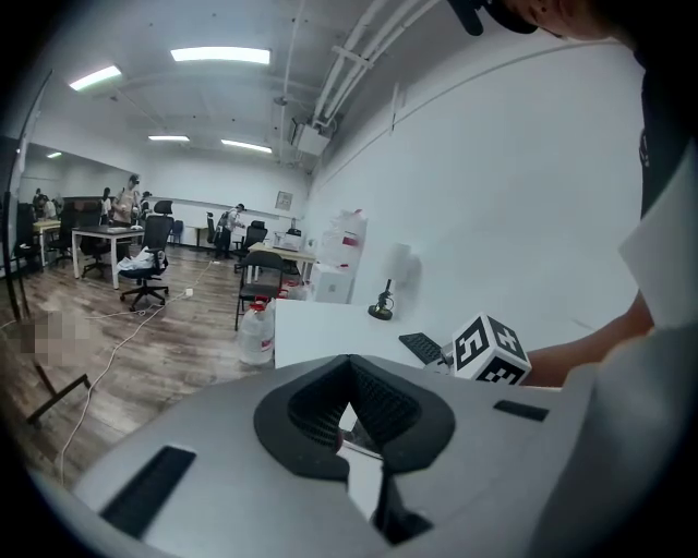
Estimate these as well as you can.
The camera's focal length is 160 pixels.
Along the camera's viewing axis, the spot at (x=365, y=155) is 146 cm out.
The range from the camera to the spot at (x=328, y=158) is 308 cm.
In this image, the depth of the spot at (x=383, y=164) is roughly 115 cm.
A straight line from the spot at (x=408, y=182) to the spot at (x=365, y=155) would be 91 cm long.
